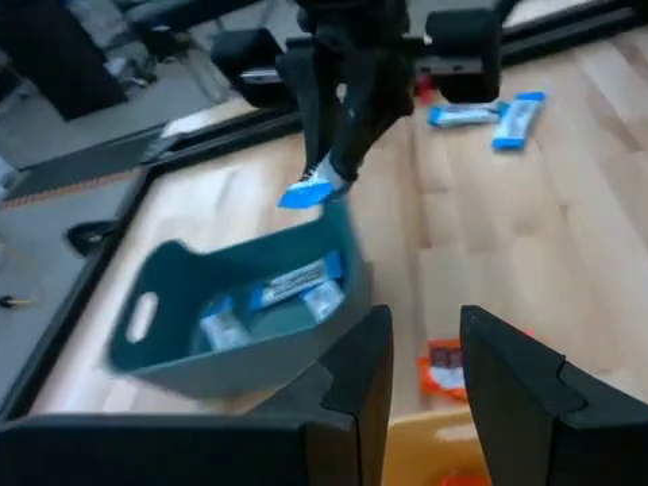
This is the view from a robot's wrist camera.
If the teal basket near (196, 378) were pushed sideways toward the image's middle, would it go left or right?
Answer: right
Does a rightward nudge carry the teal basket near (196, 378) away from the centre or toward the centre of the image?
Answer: toward the centre
